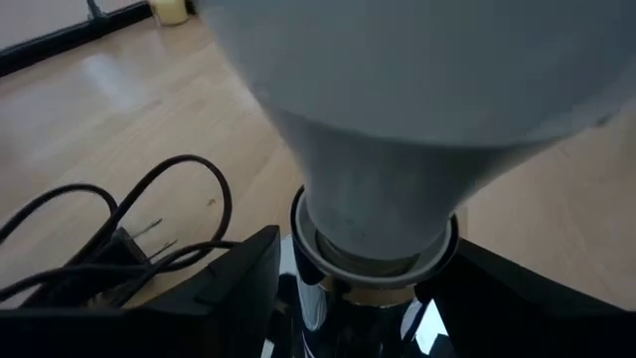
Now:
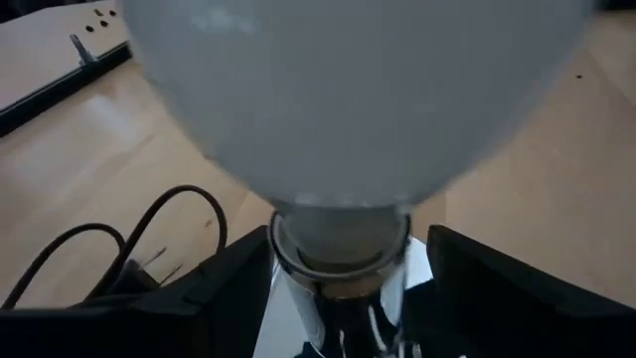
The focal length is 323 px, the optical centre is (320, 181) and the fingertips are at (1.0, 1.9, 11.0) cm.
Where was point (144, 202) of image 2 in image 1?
[143, 167]
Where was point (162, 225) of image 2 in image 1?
[160, 194]
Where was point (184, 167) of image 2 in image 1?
[191, 136]
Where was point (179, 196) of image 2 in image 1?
[183, 165]
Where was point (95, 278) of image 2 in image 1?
[81, 242]
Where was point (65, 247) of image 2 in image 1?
[51, 204]
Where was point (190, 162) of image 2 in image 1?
[198, 132]
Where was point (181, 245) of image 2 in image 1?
[178, 219]
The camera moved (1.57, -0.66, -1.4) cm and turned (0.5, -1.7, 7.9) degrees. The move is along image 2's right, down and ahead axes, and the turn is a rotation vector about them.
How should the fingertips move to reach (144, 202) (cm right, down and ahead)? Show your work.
Same point in image 1: (143, 167)
Lens distortion: small
With the camera's turn undone = (143, 167) rotated by (-0.5, 1.7, -7.9) degrees = (155, 193)
Disparity in x = 155 - 144 = 11 px
Pixels from centre = 155 - 320 = -165 px
Depth = (focal length * move right - pixels from centre * move ahead) / disparity = (323 * 1.57 - (-165) * (-1.4)) / 11 = (507.11 - 231) / 11 = 276.11 / 11 = 25.1 cm
Right of the camera = (x - centre x) * depth / focal length = (144 - 320) * 25.1 / 323 = -13.7 cm
Down from the camera = (y - centre y) * depth / focal length = (202 - 181) * 25.1 / 323 = 1.6 cm
Offset = (right, down, depth) - fingertips = (-13.7, 1.6, 25.1) - (1.0, 1.9, 11.0) = (-14.7, -0.3, 14.1) cm
Would closing now pinch that exact spot? no
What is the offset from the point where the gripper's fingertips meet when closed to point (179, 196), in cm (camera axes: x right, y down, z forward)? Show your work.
Same point in image 1: (183, 165)
Lens distortion: small
With the camera's turn undone = (183, 165) rotated by (-0.5, 1.7, -7.9) degrees = (193, 186)
Disparity in x = 193 - 179 = 14 px
Pixels from centre = 193 - 320 = -127 px
Depth = (focal length * move right - pixels from centre * move ahead) / disparity = (323 * 1.57 - (-127) * (-1.4)) / 14 = (507.11 - 177.8) / 14 = 329.31 / 14 = 23.5 cm
Right of the camera = (x - centre x) * depth / focal length = (179 - 320) * 23.5 / 323 = -10.3 cm
Down from the camera = (y - centre y) * depth / focal length = (196 - 181) * 23.5 / 323 = 1.1 cm
Offset = (right, down, depth) - fingertips = (-10.3, 1.1, 23.5) - (1.0, 1.9, 11.0) = (-11.3, -0.8, 12.5) cm
Would closing now pinch that exact spot? no
